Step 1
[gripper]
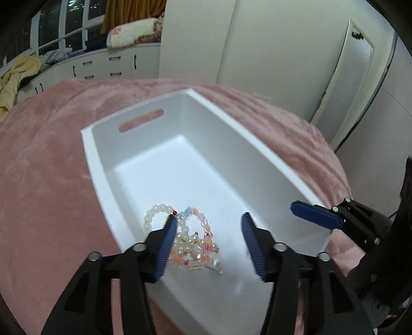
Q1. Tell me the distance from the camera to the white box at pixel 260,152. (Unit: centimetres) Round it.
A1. 17 cm

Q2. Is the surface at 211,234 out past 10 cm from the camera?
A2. yes

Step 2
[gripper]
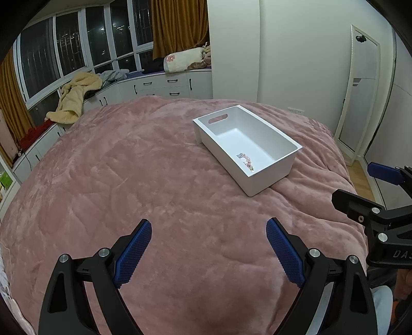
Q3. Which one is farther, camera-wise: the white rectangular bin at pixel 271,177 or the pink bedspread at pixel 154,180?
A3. the pink bedspread

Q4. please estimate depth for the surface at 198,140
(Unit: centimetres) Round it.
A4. 54 cm

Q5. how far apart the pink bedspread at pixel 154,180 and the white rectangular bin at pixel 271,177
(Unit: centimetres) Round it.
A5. 32 cm

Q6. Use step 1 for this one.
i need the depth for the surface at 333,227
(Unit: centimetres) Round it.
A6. 11 cm

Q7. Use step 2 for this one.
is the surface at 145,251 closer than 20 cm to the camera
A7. no

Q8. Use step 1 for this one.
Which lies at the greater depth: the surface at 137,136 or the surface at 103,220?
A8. the surface at 137,136

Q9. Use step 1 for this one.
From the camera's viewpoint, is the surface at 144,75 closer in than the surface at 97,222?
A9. no

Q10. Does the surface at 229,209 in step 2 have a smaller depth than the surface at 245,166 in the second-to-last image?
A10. no

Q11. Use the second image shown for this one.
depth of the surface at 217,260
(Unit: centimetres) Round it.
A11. 29 cm

